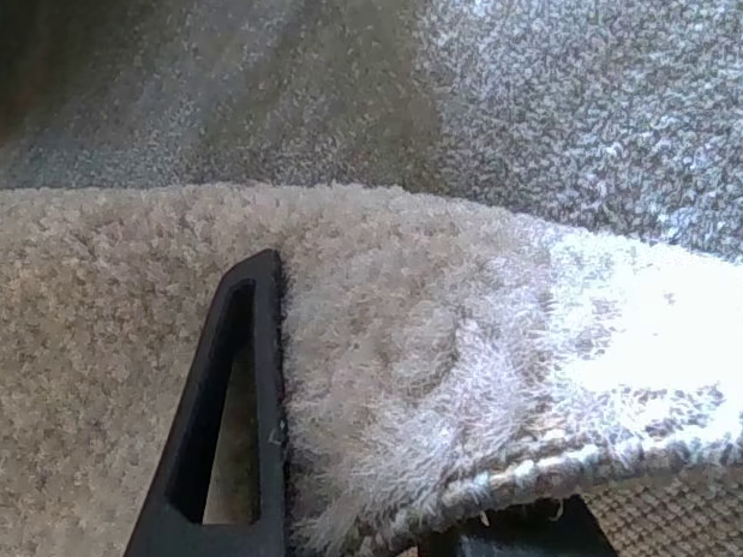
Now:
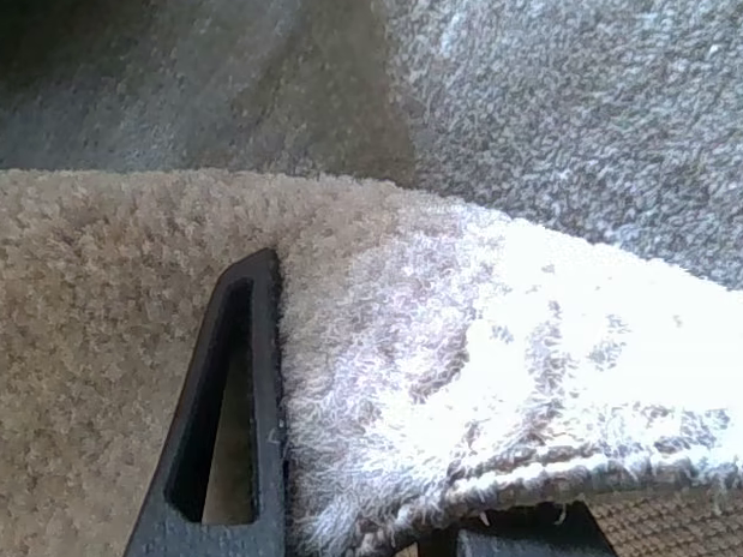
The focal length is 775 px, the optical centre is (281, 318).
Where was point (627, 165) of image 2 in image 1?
[686, 137]
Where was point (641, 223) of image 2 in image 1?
[702, 206]
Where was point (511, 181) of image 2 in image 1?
[551, 158]
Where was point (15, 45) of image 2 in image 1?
[29, 15]
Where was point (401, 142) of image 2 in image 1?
[427, 113]
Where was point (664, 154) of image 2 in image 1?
[732, 124]
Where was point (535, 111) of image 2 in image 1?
[581, 76]
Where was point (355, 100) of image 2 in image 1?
[379, 67]
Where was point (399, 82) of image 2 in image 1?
[426, 46]
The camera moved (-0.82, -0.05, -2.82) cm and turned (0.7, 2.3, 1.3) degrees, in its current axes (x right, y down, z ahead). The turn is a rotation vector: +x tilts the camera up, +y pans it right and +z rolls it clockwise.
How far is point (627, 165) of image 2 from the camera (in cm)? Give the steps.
Match in image 1: (686, 137)
Lens distortion: small
Corrected for the turn = (686, 137) rotated by (-0.7, -2.3, -1.3) degrees = (642, 142)
Shift in y = 142 - 165 = -23 px
Pixels from centre = 142 - 318 = -176 px
Depth = (focal length × move down - pixels from centre × move ahead) / shift = (775 × (-0.05) - (-176) × (-2.82)) / (-23) = (-38.75 - 496.32) / (-23) = -535.07 / (-23) = 23.3 cm
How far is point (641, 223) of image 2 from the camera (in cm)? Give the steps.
Match in image 1: (702, 206)
Lens distortion: small
Corrected for the turn = (702, 206) rotated by (-0.7, -2.3, -1.3) degrees = (659, 209)
Shift in x = 659 - 641 = 18 px
Pixels from centre = 659 - 281 = 378 px
Depth = (focal length × move right - pixels from centre × move ahead) / shift = (775 × (-0.82) - 378 × (-2.82)) / 18 = (-635.5 - (-1065.96)) / 18 = 430.46 / 18 = 23.9 cm
